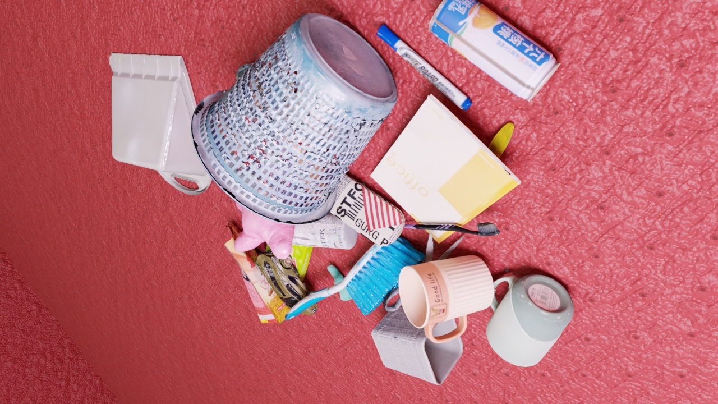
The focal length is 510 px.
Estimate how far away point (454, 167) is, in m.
0.666
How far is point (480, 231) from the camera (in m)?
0.700
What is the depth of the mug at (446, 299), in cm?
71.2
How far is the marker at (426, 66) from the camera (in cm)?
62.5
